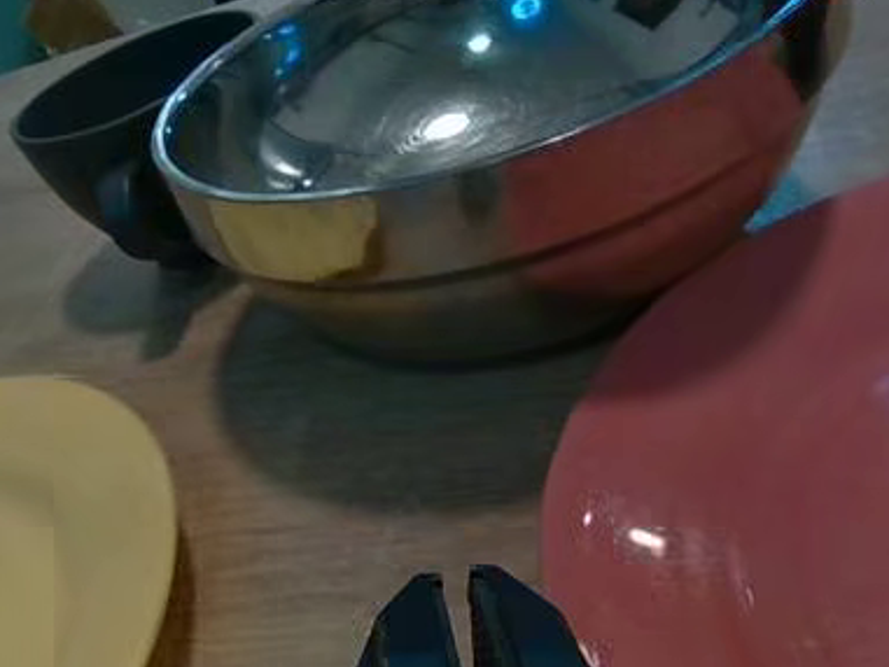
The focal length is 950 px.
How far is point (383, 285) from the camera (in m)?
0.21
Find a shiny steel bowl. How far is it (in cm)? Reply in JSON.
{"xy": [411, 122], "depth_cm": 29.4}
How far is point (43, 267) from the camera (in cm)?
39.0
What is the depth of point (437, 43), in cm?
29.6
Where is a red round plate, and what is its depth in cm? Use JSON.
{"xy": [822, 495], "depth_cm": 17.3}
